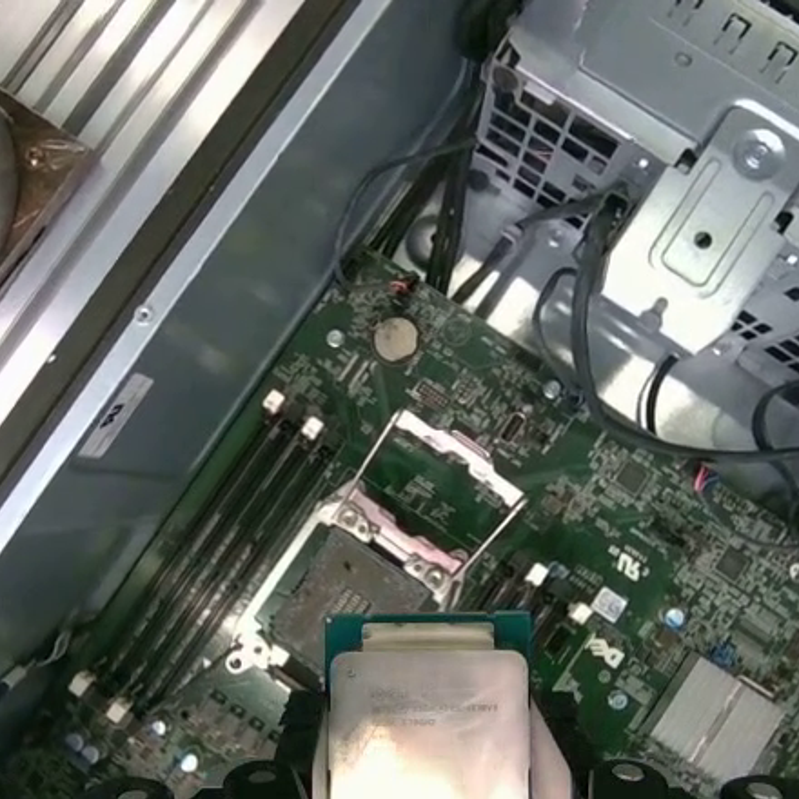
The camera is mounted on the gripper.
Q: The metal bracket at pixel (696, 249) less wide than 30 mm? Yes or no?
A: No
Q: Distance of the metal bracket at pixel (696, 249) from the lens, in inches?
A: 9.7 in
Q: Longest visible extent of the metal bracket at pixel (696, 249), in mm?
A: 84 mm
